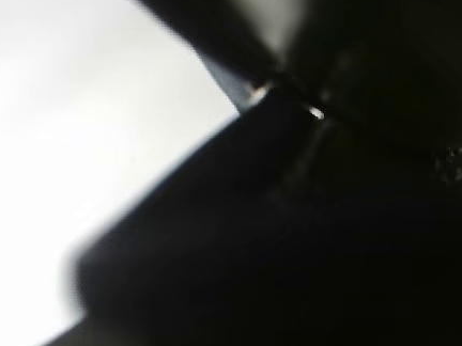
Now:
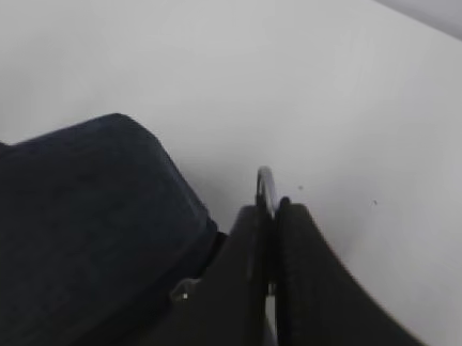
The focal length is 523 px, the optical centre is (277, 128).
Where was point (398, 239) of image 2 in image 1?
out of view
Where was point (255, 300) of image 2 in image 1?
on the gripper
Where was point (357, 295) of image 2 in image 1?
on the gripper
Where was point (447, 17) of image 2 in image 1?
out of view
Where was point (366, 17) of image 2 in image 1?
out of view
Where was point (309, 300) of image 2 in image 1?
on the gripper
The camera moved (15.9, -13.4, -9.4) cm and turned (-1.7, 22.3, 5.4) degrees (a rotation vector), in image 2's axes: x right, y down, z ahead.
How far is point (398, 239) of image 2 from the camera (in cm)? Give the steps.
Same point in image 1: out of view, so can't triangulate
Estimated depth ≈ 32.6 cm
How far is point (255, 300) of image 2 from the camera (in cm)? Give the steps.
Same point in image 1: it moves with the camera, so can't triangulate
Estimated depth ≈ 8.5 cm
